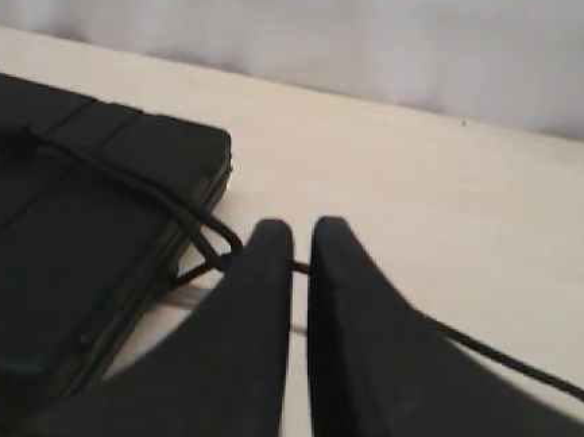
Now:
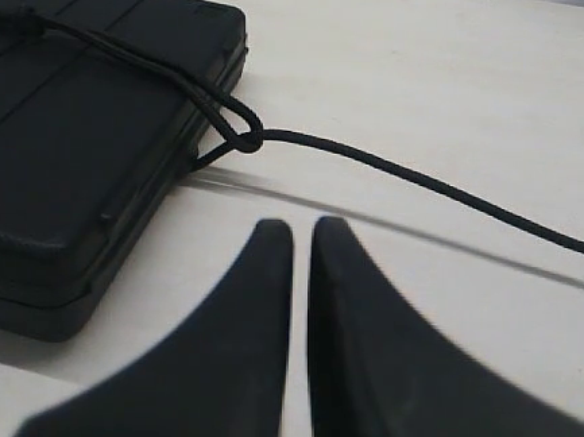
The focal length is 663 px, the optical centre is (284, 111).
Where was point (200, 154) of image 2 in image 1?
[180, 273]
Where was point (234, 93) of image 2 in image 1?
[216, 212]
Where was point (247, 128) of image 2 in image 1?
[228, 249]
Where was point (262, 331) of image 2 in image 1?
on the gripper
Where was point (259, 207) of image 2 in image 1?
hidden
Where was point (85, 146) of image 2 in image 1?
[69, 265]
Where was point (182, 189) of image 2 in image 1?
[161, 308]
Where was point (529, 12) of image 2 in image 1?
[501, 139]
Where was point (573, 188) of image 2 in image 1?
[545, 319]
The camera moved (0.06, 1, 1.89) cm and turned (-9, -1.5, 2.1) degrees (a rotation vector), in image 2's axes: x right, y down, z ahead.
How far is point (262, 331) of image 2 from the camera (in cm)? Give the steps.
Same point in image 1: it moves with the camera, so can't triangulate
Estimated depth: about 7.8 cm
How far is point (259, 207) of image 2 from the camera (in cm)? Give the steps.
Same point in image 1: hidden, so can't triangulate
Estimated depth: about 38.2 cm
